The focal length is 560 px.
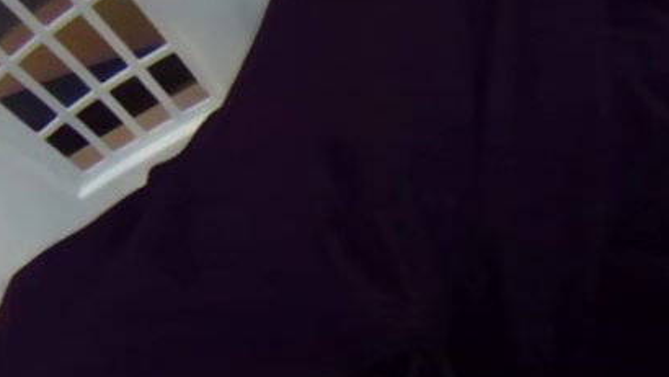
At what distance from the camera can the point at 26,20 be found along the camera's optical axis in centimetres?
19.3

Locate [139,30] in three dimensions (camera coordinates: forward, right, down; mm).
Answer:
(218, -82, -65)

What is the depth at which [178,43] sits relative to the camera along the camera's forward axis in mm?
228

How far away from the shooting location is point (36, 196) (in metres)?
0.250

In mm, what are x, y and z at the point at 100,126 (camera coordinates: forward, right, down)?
(251, -112, -30)

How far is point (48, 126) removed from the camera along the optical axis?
0.780ft

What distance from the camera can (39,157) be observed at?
24.5 cm

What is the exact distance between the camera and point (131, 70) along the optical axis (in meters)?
0.233

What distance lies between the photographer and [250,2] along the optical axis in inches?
8.74

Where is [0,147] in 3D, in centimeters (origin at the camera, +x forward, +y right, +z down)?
(22.5, -15.4, -2.0)

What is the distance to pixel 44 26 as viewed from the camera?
198 mm

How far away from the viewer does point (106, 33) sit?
213 mm
